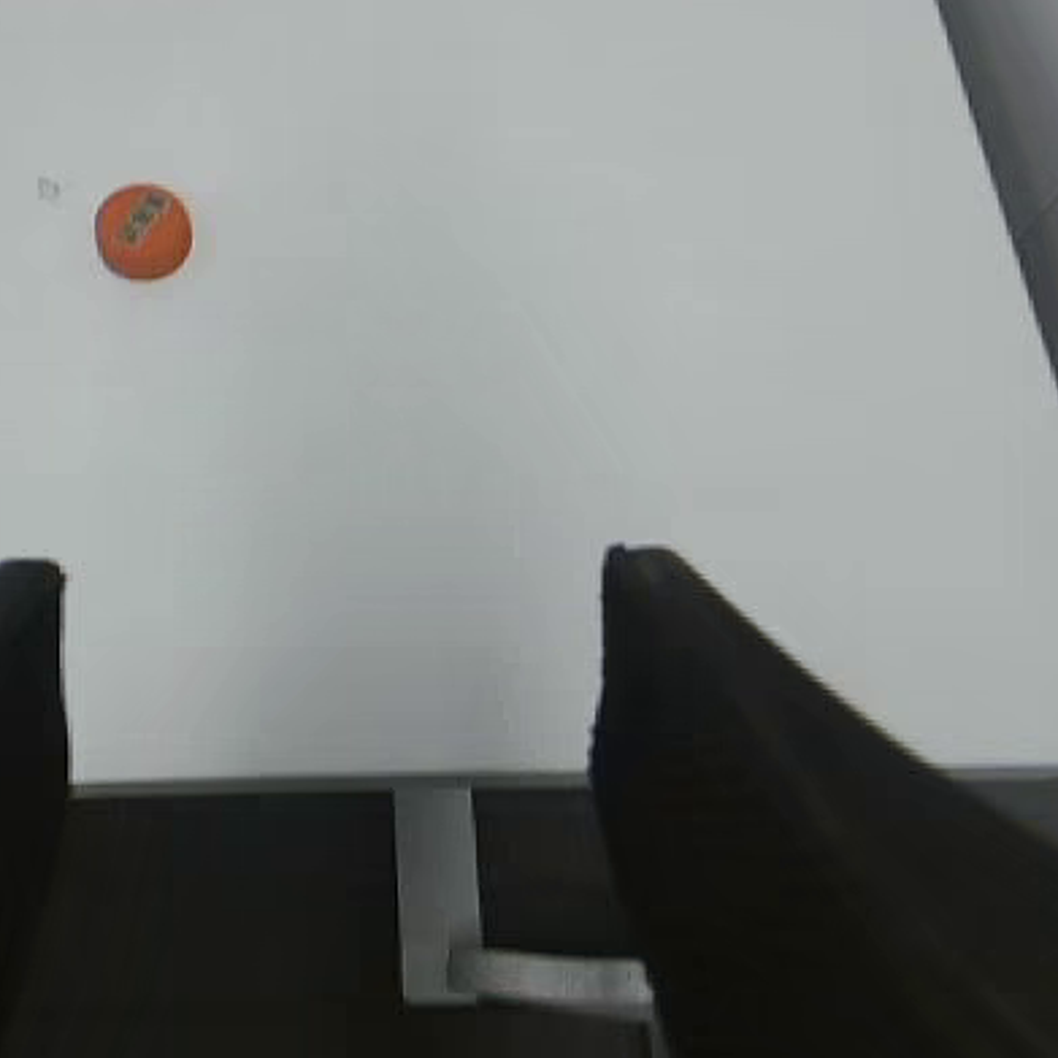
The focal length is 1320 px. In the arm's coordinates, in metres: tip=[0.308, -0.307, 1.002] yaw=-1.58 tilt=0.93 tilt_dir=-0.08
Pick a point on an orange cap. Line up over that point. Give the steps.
Orange cap: pixel (139, 225)
Where the gripper would land: (241, 947)
Error right in the picture ≈ -0.037 m
Error up in the picture ≈ 0.200 m
Picture right, in the arm's axes = (cos(yaw), sin(yaw)) = (cos(-1.58), sin(-1.58)) = (-0.009, -1.000)
Picture up, in the arm's axes = (-sin(yaw), cos(yaw)) = (1.000, -0.009)
Move = error right * picture right + error up * picture up = -0.037 * (-0.009, -1.000) + 0.200 * (1.000, -0.009) = (0.200, 0.035) m
New position = tip + move = (0.308, -0.307) + (0.200, 0.035) = (0.508, -0.272) m
Distance to move = sqrt(0.200^2 + 0.035^2) = 0.203 m
Lined up before the move (within 0.02 m)? 0.203 >= 0.02, so no
